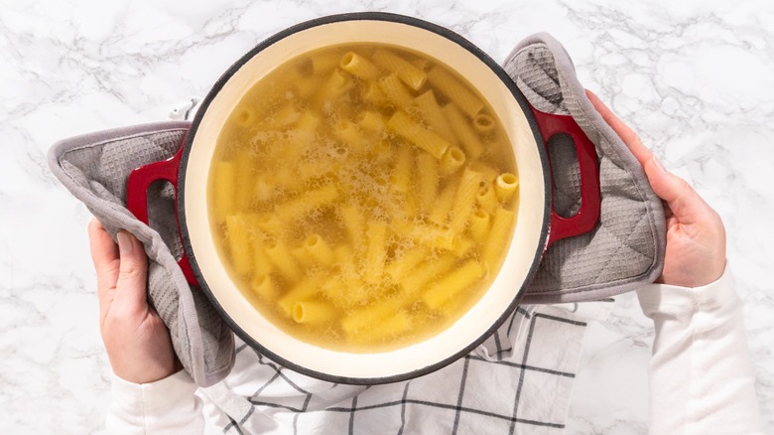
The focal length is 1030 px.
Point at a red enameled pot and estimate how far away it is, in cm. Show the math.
Position in the image: (528, 212)
Edges: (131, 208), (595, 180)
Apparent size = √((595 - 131)² + (208 - 180)²) = 465 px
Actual size ≈ 33.8 cm
Distance from the camera = focal length · actual size / apparent size = 1030 · 33.8 / 465 = 74.9 cm
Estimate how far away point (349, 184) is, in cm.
78.6
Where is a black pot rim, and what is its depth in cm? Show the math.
Position in the image: (364, 18)
Edges: (269, 358), (453, 33)
Apparent size = √((453 - 269)² + (358 - 33)²) = 373 px
Actual size ≈ 26.1 cm
Distance from the camera = focal length · actual size / apparent size = 1030 · 26.1 / 373 = 72.1 cm
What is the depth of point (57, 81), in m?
0.924
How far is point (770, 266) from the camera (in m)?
0.928
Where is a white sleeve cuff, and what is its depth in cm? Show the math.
Position in the image: (687, 296)
Edges: (640, 302), (735, 292)
Apparent size = √((735 - 640)² + (302 - 292)²) = 96 px
Actual size ≈ 7.2 cm
Distance from the camera = focal length · actual size / apparent size = 1030 · 7.2 / 96 = 77.2 cm
